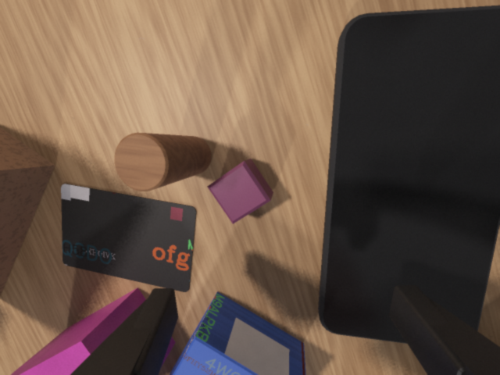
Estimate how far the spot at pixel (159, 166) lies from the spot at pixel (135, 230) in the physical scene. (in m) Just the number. 0.079
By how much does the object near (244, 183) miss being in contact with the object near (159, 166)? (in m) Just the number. 0.009
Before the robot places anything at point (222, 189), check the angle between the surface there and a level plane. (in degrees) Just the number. 0
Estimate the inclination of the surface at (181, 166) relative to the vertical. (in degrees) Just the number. 0
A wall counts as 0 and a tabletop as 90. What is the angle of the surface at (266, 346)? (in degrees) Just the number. 0
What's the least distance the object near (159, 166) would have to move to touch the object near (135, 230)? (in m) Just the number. 0.018
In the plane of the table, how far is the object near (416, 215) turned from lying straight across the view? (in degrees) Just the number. 89
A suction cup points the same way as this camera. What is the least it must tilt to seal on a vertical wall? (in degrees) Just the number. 76
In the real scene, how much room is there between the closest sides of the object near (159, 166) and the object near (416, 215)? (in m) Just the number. 0.060
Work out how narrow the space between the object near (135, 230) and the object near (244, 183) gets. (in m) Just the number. 0.021
